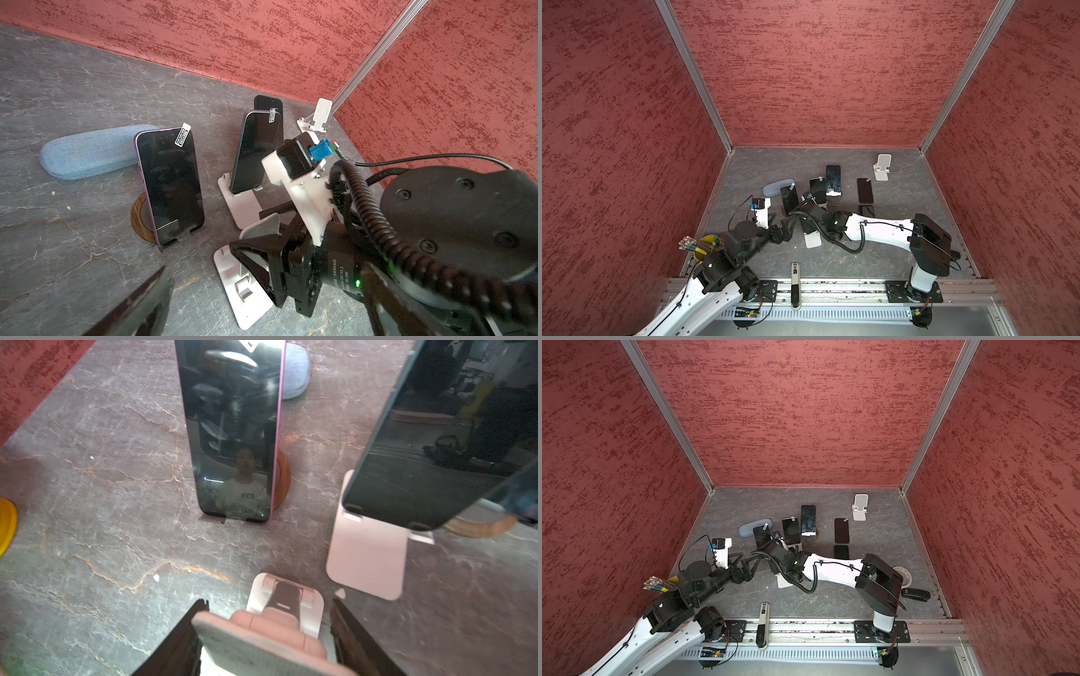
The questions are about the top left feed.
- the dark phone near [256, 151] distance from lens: 321 mm
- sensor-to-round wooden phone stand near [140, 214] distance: 285 mm
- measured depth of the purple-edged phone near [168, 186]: 250 mm
